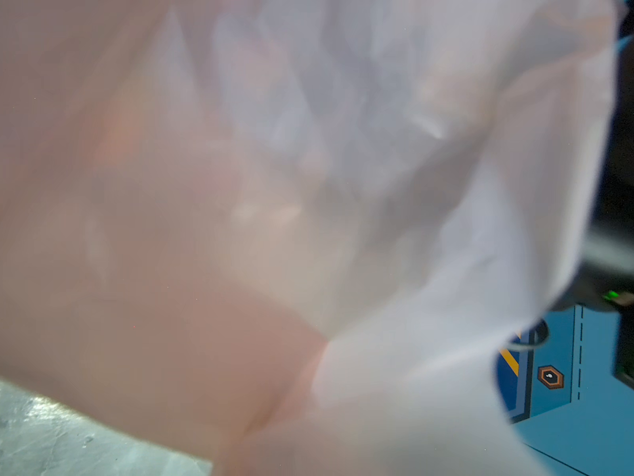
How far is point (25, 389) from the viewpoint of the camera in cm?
17.1

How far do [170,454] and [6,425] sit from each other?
0.391ft

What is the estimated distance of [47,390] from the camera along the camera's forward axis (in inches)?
6.90

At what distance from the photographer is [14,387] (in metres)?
0.169

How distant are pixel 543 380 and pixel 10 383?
945 mm

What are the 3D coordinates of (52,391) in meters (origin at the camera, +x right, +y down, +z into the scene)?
(-0.186, 0.101, 0.176)

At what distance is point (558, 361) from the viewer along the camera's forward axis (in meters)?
0.676

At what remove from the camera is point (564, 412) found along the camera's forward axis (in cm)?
65.0

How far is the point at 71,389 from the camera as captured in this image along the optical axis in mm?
178

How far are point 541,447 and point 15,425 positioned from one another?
0.943 metres

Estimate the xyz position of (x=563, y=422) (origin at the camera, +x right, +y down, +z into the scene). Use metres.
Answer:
(0.557, 0.392, 0.648)

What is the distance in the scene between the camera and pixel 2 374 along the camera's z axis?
16.2cm

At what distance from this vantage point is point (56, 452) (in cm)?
18.4

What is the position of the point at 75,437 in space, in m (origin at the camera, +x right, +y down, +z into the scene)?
(-0.182, 0.140, 0.190)

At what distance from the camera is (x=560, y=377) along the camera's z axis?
669mm
